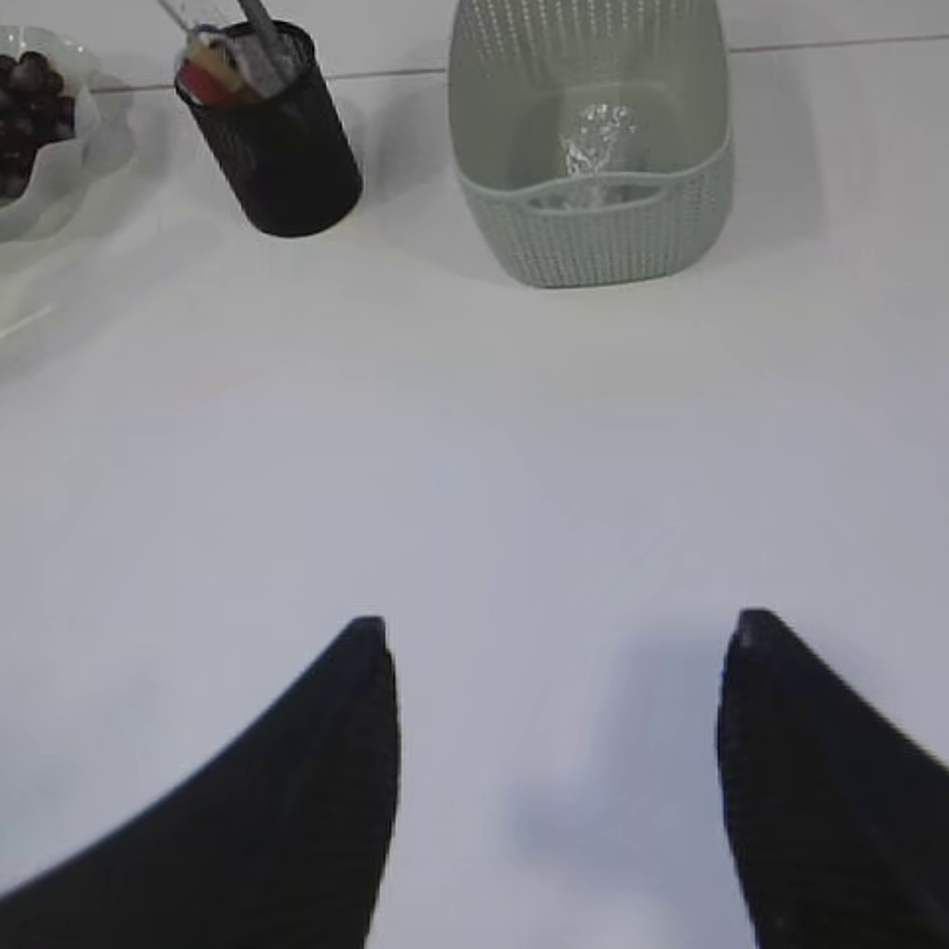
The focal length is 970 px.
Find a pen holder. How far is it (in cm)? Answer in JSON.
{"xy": [283, 153], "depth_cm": 57.1}
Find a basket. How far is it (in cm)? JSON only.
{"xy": [538, 64], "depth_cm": 65.1}
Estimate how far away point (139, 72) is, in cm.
74.1
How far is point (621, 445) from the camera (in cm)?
51.1
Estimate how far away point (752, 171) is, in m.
0.60
